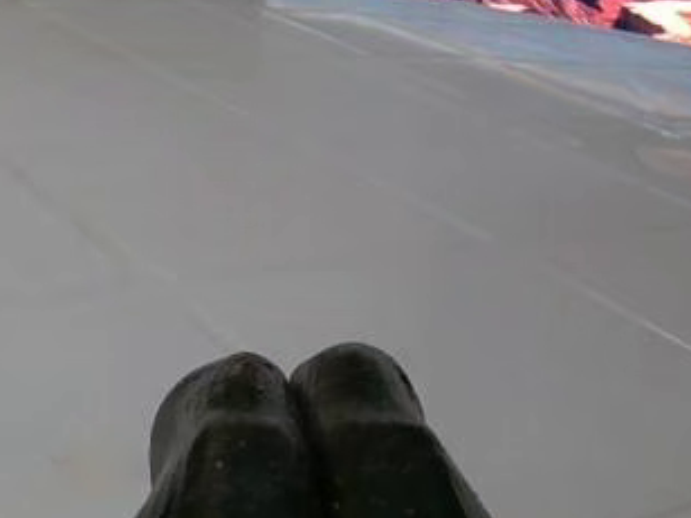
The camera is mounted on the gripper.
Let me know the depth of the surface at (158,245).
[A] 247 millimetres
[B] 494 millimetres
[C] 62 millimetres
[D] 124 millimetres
A
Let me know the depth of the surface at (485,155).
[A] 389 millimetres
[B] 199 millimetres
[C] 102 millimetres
A
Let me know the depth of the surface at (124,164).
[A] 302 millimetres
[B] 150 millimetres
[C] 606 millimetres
A
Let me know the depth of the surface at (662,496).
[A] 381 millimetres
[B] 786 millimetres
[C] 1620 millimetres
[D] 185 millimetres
D
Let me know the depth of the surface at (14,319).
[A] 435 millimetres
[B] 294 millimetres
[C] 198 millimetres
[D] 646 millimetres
C
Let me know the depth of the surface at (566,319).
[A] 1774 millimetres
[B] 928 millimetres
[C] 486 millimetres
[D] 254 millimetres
D
